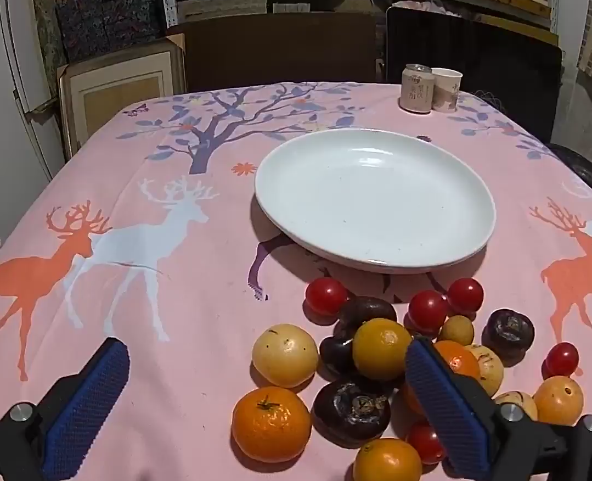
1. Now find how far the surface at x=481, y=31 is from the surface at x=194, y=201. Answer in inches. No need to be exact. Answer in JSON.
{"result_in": 59}
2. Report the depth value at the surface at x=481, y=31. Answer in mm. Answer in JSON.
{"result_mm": 1121}
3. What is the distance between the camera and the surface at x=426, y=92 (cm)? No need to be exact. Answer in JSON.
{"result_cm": 58}
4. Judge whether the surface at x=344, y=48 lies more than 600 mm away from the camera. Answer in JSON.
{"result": true}
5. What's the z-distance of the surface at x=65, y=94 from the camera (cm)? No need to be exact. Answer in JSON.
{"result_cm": 122}
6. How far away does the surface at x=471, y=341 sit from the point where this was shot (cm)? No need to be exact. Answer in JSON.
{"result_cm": 22}
